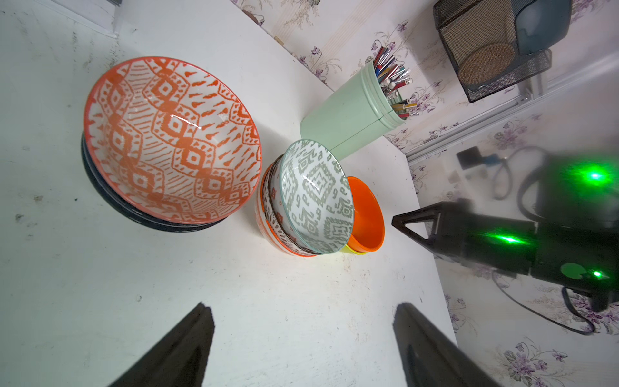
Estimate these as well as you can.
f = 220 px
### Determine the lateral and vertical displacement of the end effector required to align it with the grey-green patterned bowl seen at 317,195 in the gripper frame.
Right 15 millimetres, down 51 millimetres

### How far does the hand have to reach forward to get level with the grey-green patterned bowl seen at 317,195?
198 millimetres

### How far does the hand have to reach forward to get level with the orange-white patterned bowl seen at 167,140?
126 millimetres

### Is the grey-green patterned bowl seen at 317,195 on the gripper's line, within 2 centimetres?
No

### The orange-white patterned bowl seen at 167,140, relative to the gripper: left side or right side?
Left

